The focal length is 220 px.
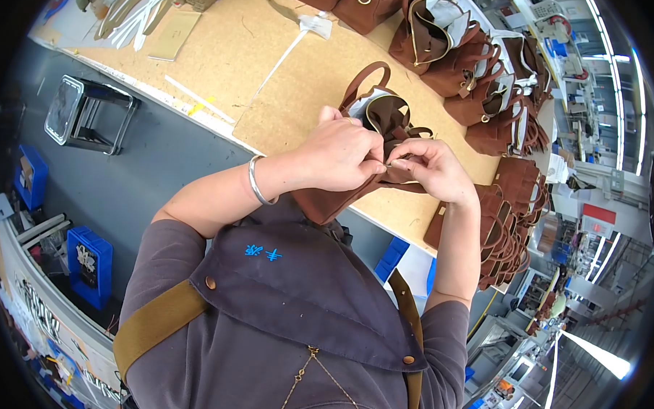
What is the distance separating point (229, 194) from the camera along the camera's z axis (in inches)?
8.91

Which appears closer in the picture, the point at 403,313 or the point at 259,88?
the point at 403,313

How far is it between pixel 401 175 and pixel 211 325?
0.871ft

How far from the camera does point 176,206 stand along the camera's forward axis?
22.3 centimetres

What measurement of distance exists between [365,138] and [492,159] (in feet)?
2.823

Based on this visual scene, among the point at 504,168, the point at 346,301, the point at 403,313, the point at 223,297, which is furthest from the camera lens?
the point at 504,168

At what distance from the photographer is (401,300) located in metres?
0.299

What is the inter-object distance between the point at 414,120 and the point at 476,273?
482 mm

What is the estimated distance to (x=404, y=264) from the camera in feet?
4.199

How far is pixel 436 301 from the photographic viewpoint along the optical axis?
298 millimetres

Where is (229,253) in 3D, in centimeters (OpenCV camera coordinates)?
(-9.7, 4.8, 20.5)

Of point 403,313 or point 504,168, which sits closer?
point 403,313

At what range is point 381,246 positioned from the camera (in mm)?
1546

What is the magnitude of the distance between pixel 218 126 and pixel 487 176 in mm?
972

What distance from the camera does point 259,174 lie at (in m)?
0.220

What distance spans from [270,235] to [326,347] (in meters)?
0.144

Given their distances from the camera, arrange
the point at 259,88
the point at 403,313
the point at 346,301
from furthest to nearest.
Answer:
1. the point at 259,88
2. the point at 403,313
3. the point at 346,301

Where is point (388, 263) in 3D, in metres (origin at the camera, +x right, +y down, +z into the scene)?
(0.412, 0.396, 1.431)

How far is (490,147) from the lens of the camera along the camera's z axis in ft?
1.921

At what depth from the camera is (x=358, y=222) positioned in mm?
1475

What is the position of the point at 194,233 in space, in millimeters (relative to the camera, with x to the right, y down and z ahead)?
(-155, 34, 227)

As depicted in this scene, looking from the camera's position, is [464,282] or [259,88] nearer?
[464,282]

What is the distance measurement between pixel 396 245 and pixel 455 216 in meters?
1.324
